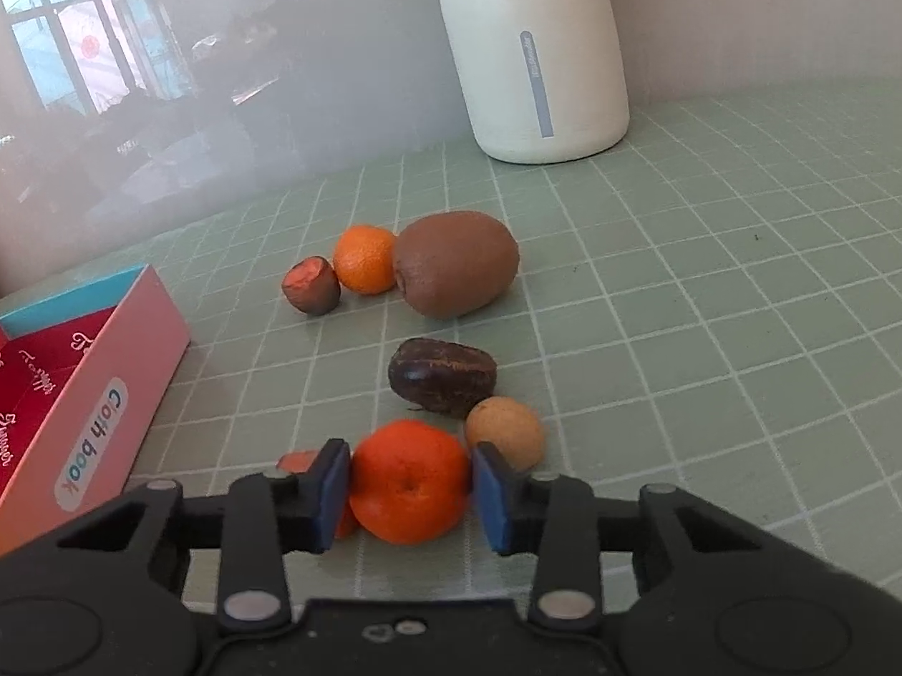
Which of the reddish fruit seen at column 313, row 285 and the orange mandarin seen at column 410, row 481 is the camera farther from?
The reddish fruit is more distant.

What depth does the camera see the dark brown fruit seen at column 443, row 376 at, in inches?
About 7.4 in from the camera.

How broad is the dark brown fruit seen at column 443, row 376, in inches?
Close to 1.1 in.

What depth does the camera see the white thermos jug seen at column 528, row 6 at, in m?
About 0.307 m from the camera.

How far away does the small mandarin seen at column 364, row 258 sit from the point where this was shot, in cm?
It's 28.1 cm away.

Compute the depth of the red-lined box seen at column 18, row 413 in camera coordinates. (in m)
About 0.308 m from the camera.

